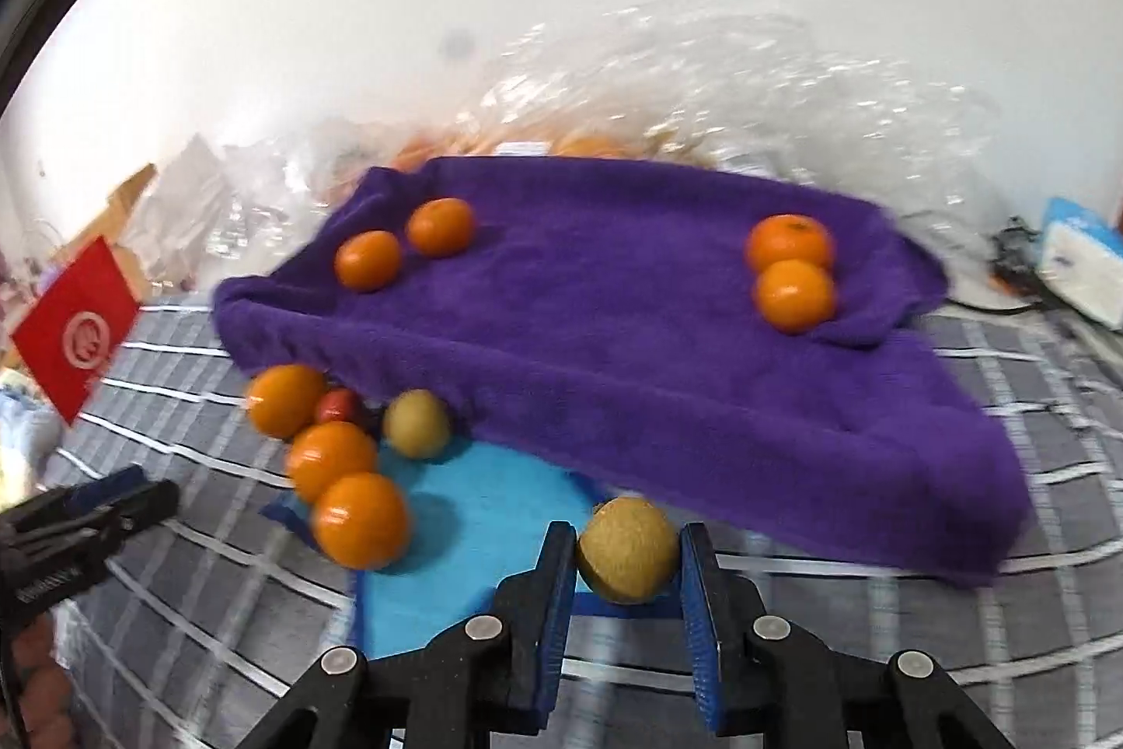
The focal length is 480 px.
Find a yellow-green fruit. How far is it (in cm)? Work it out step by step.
Location: (628, 544)
Endpoints: (592, 589), (662, 513)
Size in pixels = √((662 − 592)² + (589 − 513)²) = 103 px
Real size ≈ 2.5 cm
Depth = focal length × real size ÷ size in pixels = 480 × 2.5 ÷ 103 = 11.7 cm
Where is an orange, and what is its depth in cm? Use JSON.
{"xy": [360, 519], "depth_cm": 12.9}
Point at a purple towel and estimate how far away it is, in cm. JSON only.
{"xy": [598, 337], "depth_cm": 20.9}
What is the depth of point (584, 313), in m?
0.222
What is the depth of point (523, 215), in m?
0.301
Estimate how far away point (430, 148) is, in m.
0.358
